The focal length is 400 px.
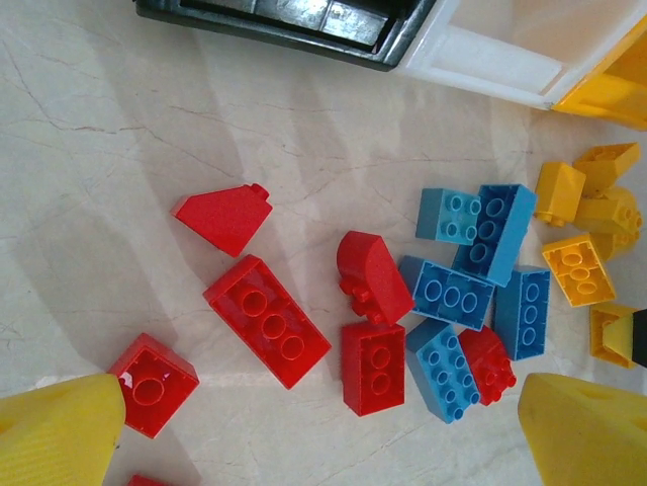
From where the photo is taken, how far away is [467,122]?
0.262 metres

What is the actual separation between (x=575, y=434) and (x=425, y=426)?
22.5 cm

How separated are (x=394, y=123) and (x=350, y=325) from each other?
0.124m

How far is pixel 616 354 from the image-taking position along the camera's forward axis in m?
0.343

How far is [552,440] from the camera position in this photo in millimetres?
81

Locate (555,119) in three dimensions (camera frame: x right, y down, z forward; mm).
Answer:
(181, -94, 299)

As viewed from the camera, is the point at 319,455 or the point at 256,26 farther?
the point at 319,455

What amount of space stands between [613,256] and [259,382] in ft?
0.995

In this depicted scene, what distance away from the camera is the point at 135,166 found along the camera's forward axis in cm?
18.2

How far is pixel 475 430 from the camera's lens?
301mm

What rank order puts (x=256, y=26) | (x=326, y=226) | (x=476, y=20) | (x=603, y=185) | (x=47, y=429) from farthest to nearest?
(x=603, y=185), (x=476, y=20), (x=326, y=226), (x=256, y=26), (x=47, y=429)

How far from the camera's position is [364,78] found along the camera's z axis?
8.90 inches

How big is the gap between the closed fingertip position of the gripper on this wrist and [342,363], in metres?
0.150

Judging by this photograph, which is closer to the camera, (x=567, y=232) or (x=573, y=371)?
(x=567, y=232)

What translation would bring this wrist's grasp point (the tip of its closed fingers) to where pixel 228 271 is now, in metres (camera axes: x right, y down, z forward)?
(-0.045, -0.022, 0.104)

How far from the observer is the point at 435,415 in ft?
0.890

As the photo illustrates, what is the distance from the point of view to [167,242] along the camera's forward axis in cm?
19.1

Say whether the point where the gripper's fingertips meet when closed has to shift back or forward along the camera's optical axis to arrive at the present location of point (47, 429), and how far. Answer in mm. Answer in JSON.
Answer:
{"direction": "back", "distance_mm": 24}

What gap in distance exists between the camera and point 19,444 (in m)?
0.063

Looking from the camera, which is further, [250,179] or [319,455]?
[319,455]

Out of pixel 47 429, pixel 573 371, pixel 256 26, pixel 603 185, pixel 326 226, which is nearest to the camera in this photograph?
pixel 47 429

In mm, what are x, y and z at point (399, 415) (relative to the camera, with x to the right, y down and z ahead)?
(55, 115, 267)

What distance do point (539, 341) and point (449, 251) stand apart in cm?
10.0

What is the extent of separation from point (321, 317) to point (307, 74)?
0.135 m

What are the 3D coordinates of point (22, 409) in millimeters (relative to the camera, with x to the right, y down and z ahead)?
(-54, 30, 72)

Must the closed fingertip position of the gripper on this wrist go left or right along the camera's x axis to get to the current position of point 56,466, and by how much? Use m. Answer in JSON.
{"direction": "left", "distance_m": 0.048}

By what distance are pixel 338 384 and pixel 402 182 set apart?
0.426ft
